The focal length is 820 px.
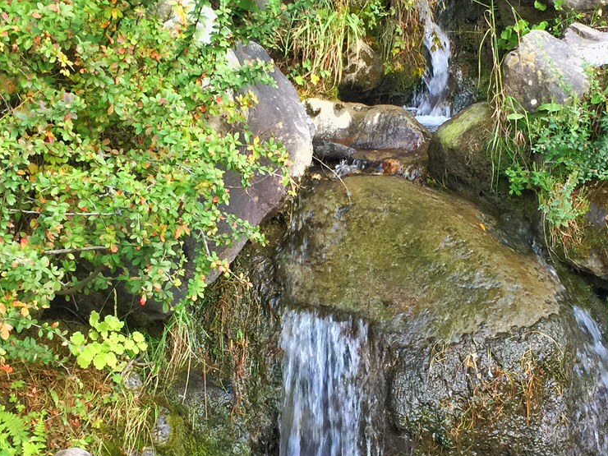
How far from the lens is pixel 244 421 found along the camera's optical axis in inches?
189

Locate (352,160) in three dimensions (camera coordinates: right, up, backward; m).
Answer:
(0.35, 0.48, -5.92)

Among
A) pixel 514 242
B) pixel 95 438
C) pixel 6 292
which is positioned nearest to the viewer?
pixel 6 292

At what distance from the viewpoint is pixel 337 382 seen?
4.66 metres

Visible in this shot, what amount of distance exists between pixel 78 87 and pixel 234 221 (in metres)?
0.96

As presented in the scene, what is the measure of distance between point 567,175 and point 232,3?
7.70ft

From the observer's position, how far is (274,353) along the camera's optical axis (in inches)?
189

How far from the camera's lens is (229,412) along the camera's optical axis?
4802 millimetres

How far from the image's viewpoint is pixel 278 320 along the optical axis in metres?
4.83

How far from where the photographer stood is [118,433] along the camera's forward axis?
4.49 metres

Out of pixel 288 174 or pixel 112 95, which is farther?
pixel 288 174

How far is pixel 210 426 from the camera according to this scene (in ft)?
15.7

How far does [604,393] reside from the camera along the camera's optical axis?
4.71m

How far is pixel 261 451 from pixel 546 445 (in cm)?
163

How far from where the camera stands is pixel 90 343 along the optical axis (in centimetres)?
351

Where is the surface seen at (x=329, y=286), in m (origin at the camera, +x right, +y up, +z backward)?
(0.15, -0.35, -4.84)

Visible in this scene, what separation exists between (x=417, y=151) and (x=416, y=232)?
120 centimetres

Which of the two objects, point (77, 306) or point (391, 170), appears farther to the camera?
point (391, 170)

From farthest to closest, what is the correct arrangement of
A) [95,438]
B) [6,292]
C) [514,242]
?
1. [514,242]
2. [95,438]
3. [6,292]

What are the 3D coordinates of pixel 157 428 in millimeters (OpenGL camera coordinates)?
(-822, -1134, -4660)

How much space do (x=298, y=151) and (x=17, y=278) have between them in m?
2.17

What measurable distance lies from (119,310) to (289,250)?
1.08 metres

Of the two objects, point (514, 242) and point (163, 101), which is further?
point (514, 242)
